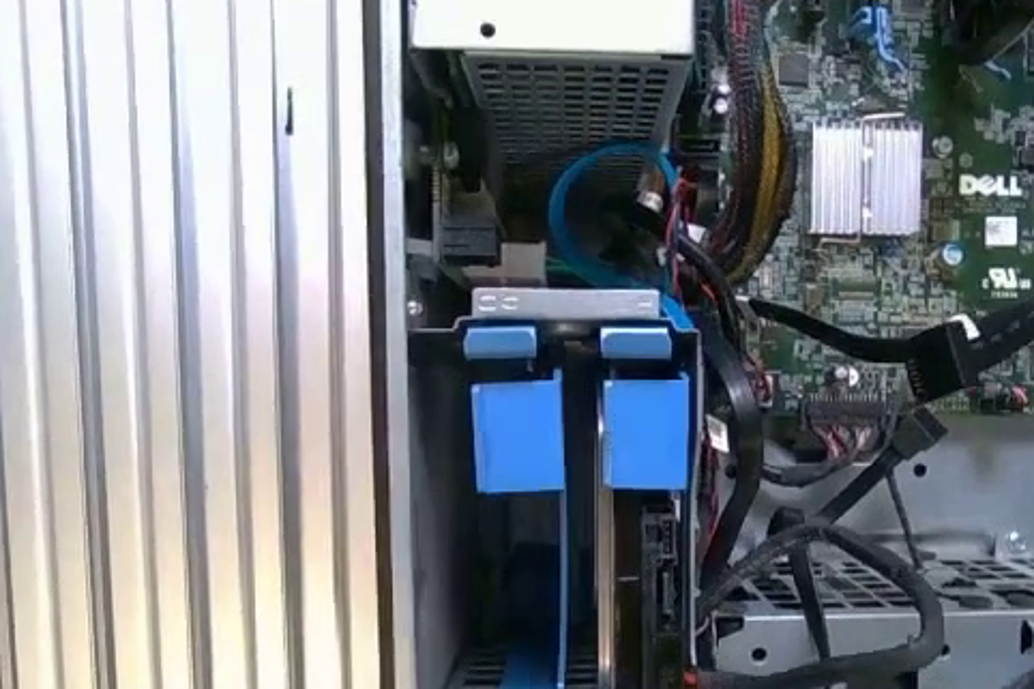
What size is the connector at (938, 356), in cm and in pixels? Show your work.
True size ≈ 1.4 cm
Edge pixels: (929, 328), (951, 394)
Apparent size = sqrt((951 - 929)^2 + (394 - 328)^2) = 70 px
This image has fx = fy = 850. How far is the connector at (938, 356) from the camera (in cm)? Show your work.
Depth = focal length * true size / apparent size = 850 * 1.4 / 70 = 17.0 cm
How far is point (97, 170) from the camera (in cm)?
33.5
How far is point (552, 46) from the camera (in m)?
0.184
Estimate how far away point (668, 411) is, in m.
0.203
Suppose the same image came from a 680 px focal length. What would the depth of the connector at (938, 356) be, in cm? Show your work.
Depth = focal length * true size / apparent size = 680 * 1.4 / 70 = 13.6 cm
